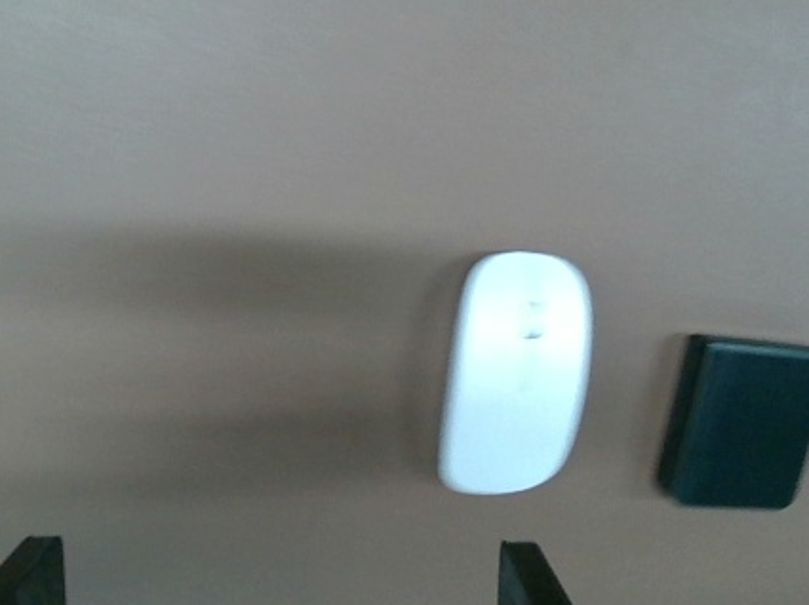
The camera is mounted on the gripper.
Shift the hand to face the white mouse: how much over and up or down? 91 millimetres to the right, 17 millimetres up
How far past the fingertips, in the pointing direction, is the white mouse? 149 millimetres
